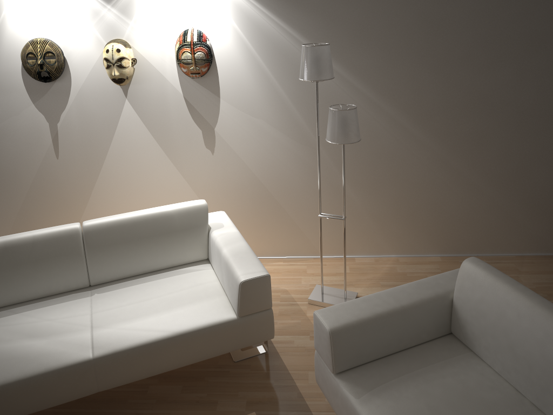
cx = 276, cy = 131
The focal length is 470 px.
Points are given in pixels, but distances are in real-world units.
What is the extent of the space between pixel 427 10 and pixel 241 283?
6.88 feet

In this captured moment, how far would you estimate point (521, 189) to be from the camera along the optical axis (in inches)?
134

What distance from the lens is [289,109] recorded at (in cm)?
335

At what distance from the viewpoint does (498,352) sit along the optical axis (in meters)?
1.92

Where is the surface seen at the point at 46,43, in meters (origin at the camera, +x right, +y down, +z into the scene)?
(-1.61, -0.62, 3.30)

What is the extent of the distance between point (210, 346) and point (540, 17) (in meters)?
2.84

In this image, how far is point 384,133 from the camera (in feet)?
11.0

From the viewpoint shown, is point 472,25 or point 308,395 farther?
point 472,25

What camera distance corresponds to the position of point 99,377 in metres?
2.18

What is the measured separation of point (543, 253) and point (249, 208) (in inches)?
87.4

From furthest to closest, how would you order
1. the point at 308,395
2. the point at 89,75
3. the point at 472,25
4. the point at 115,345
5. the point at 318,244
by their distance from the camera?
the point at 318,244, the point at 89,75, the point at 472,25, the point at 308,395, the point at 115,345

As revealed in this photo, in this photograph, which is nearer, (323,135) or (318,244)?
(323,135)

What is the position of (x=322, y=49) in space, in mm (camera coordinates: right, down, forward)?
(258, -460, 2645)

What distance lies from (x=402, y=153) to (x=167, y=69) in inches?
69.7

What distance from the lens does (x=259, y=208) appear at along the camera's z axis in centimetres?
357

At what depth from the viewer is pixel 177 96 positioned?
11.1 feet

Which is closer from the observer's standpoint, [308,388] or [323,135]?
[308,388]

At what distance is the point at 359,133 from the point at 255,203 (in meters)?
1.17

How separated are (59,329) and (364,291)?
1.88m

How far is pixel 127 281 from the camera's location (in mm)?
2720

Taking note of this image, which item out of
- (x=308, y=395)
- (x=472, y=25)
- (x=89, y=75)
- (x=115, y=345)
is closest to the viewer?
(x=115, y=345)

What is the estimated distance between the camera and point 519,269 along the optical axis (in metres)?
3.35

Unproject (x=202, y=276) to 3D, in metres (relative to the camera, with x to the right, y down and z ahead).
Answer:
(-0.43, 0.84, 2.74)
